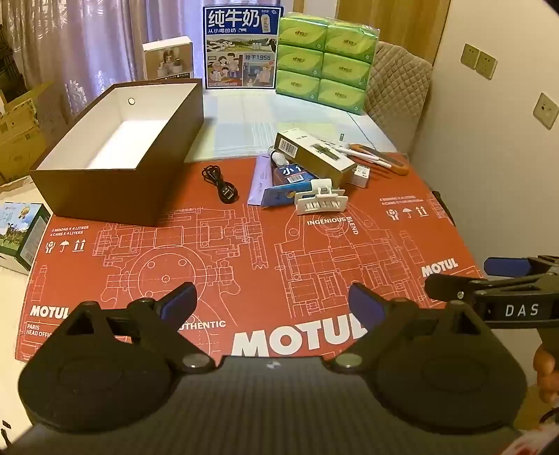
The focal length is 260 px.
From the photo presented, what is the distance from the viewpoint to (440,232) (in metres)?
0.422

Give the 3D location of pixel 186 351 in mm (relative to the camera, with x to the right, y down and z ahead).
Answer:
(-24, 36, 62)

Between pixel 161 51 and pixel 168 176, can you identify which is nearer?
pixel 168 176

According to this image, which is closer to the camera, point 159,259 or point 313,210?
point 159,259

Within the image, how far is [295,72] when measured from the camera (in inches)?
25.83

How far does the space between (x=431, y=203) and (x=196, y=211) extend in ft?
1.512

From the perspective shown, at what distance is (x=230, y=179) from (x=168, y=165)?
11.9cm

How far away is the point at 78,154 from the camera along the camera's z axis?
1.408 feet

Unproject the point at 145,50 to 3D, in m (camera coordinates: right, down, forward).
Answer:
(-0.329, -0.441, 0.505)

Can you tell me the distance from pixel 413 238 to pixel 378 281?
124 mm

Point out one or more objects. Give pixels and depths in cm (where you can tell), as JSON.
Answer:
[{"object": "coiled black cable", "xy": [220, 184]}, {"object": "gold barcoded carton", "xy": [314, 156], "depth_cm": 42.4}, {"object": "white ribbed plastic clip", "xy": [321, 203], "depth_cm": 42.0}]

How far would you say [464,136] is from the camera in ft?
2.559

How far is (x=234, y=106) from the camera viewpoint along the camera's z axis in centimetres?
66.5

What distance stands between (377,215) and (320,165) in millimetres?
136

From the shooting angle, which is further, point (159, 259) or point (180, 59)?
point (180, 59)

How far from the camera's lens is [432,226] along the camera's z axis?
43.0cm

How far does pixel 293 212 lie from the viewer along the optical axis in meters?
0.429

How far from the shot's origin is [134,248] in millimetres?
357
